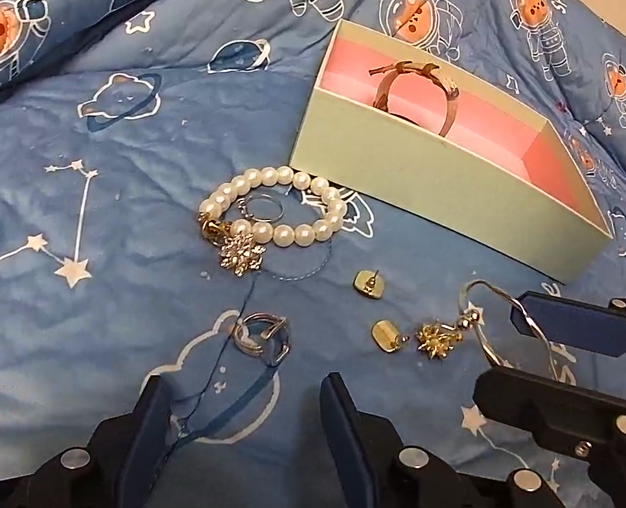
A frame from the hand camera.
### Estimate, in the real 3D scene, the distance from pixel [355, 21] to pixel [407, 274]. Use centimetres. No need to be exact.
23 cm

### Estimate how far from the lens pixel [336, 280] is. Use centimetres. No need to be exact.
17 cm

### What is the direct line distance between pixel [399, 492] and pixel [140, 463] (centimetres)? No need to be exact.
6 cm

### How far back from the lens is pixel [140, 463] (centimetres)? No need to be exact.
7 cm

